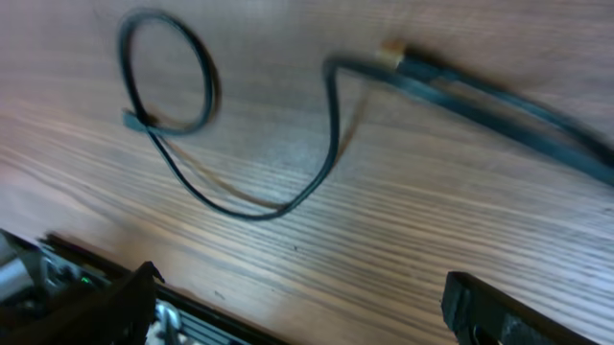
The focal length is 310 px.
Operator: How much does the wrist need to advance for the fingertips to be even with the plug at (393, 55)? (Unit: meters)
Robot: 0.105 meters
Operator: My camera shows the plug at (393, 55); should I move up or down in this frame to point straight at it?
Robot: up
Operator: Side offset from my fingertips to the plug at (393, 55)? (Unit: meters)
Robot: right: 0.047 meters
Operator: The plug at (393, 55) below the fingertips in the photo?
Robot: no
